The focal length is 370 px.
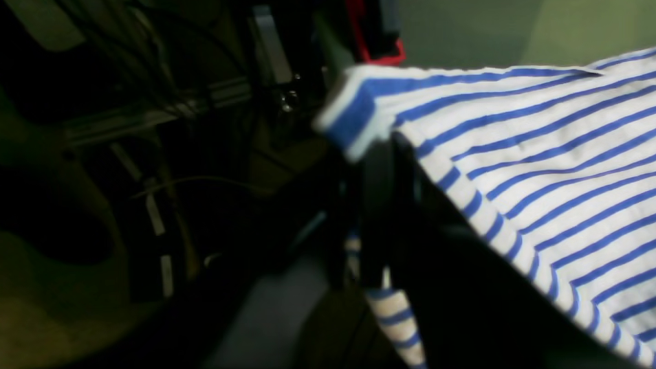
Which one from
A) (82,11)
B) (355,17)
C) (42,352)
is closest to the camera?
(355,17)

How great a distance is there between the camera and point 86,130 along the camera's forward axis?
892 millimetres

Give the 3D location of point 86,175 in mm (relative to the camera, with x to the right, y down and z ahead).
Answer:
(-549, -21, 907)

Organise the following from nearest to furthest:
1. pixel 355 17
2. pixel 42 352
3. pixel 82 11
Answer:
pixel 355 17, pixel 82 11, pixel 42 352

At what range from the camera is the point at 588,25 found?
29.2cm

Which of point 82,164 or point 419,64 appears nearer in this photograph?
point 419,64

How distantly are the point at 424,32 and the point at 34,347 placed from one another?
1015mm

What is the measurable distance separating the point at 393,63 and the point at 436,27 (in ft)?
0.184

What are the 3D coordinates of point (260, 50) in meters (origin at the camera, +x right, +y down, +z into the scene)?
(-0.115, -0.237, 0.669)

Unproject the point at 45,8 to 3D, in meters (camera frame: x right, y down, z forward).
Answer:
(-0.673, -0.424, 0.945)

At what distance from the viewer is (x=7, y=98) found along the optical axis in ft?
2.956

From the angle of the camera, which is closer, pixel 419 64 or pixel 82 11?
pixel 419 64

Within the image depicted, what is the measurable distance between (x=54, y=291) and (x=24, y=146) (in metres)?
0.332

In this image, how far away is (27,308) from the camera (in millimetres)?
862

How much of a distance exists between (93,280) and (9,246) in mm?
188

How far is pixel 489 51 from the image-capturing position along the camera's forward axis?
26.9 cm

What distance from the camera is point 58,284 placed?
34.64 inches

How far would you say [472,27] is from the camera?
26.8 cm

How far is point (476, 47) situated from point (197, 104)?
80.1cm

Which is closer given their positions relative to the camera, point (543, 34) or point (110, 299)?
point (543, 34)

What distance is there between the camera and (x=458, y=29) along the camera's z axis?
0.871 ft

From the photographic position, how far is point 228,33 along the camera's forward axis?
0.995 metres

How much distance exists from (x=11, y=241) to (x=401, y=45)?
100.6 centimetres
